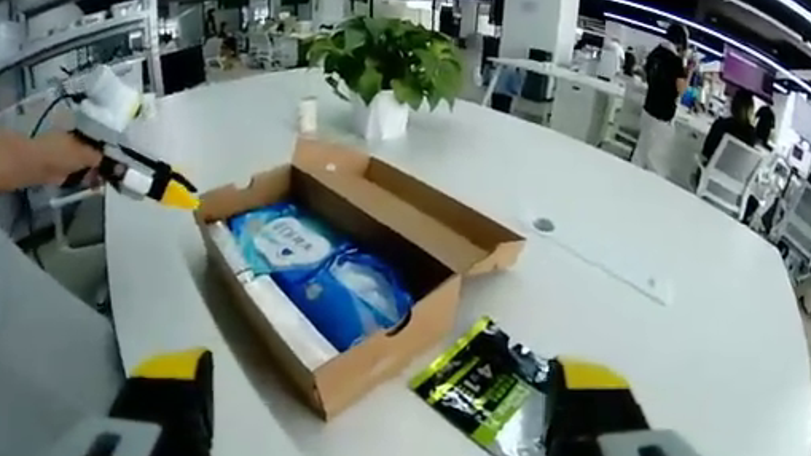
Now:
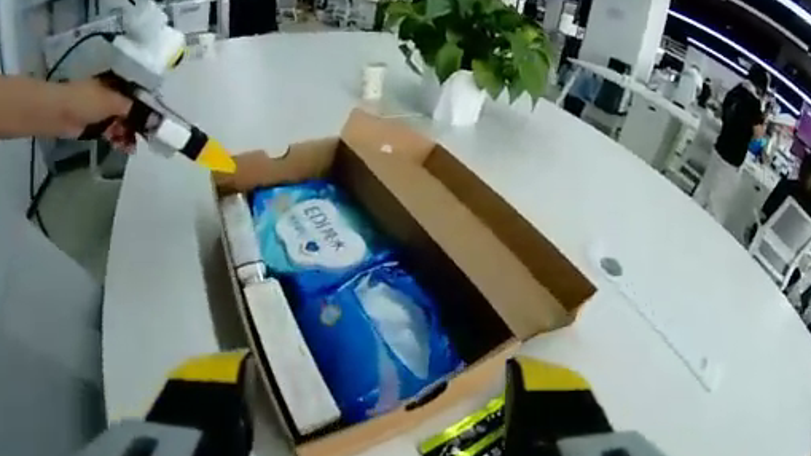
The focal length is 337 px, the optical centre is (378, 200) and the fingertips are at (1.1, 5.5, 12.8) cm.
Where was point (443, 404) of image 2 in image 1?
[417, 339]
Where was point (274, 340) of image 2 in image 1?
[276, 315]
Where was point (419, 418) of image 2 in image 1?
[402, 355]
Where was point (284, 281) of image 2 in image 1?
[273, 276]
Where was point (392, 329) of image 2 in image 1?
[364, 291]
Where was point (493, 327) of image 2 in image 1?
[438, 272]
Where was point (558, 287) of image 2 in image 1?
[489, 243]
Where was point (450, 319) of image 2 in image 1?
[406, 277]
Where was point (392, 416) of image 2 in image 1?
[376, 340]
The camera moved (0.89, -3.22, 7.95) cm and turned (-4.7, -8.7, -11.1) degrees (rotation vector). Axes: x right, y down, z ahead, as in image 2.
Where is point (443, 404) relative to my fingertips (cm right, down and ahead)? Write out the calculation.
In image 1: (417, 339)
Lens distortion: too large to triangulate
Estimated depth ≈ 19.6 cm
Right of the camera ≈ 4.4 cm
Down from the camera ≈ 13.8 cm
Offset = (right, down, depth) − fingertips = (4.4, 13.8, 19.6) − (1.1, 5.5, 12.8) = (3.3, 8.3, 6.8) cm
Would the fingertips close on that exact spot? no
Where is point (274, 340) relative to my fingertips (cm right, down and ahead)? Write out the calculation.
In image 1: (276, 315)
Lens distortion: too large to triangulate
Estimated depth ≈ 19.8 cm
Right of the camera ≈ -6.7 cm
Down from the camera ≈ 9.1 cm
Offset = (right, down, depth) − fingertips = (-6.7, 9.1, 19.8) − (1.1, 5.5, 12.8) = (-7.8, 3.6, 7.0) cm
Would the fingertips close on that exact spot? no
